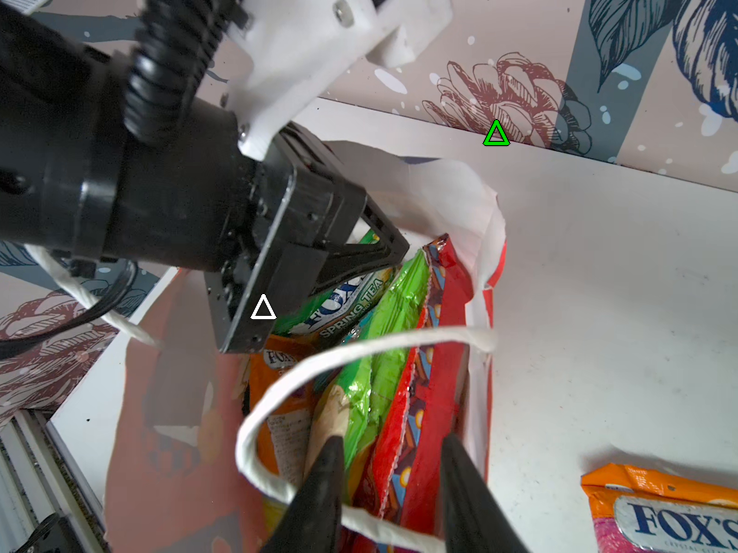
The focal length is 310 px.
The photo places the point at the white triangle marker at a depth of 103 mm.
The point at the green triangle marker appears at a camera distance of 487 mm.
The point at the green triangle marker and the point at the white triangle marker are 508 mm apart.
